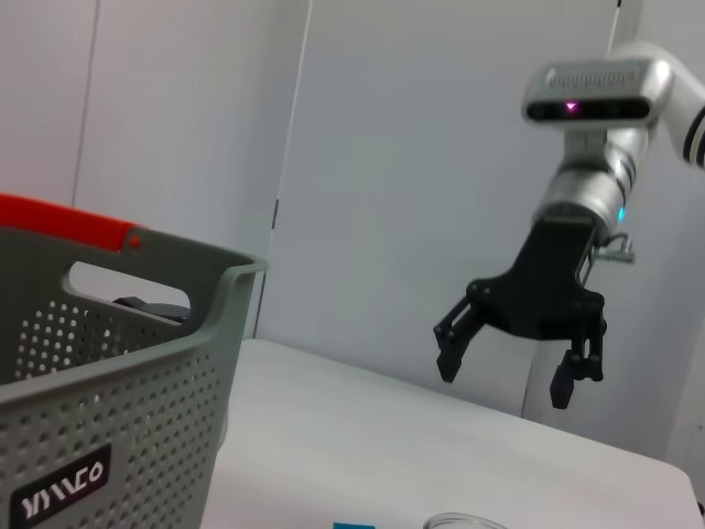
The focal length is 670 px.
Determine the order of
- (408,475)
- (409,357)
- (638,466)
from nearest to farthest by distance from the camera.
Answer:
(408,475), (638,466), (409,357)

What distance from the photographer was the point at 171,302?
2.618ft

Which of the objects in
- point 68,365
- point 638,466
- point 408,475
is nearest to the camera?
point 68,365

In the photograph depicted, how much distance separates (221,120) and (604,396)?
610 millimetres

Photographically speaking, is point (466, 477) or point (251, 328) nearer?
point (466, 477)

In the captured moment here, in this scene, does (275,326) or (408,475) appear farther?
(275,326)

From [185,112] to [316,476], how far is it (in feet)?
1.395

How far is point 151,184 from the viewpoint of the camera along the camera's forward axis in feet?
2.384

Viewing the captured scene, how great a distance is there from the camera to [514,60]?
871mm

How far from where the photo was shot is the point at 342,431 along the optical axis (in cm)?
70.3

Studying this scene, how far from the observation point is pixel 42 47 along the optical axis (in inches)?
22.19

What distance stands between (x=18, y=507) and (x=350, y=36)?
795mm

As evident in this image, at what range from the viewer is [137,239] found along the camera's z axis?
0.501 metres

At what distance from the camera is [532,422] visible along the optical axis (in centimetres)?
85.9

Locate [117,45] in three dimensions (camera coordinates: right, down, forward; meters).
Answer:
(-0.217, -0.212, 0.643)

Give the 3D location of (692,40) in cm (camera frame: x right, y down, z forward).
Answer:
(42.2, -27.9, 82.5)

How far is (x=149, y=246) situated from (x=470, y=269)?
51.7cm

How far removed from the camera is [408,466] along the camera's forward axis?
64.7cm

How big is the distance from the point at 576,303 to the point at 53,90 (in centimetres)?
46.2

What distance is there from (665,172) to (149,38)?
0.630 m

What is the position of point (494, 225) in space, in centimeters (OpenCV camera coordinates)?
(19.7, -5.8, 89.4)

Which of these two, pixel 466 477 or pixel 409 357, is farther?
pixel 409 357

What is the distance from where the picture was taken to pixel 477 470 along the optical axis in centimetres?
67.3
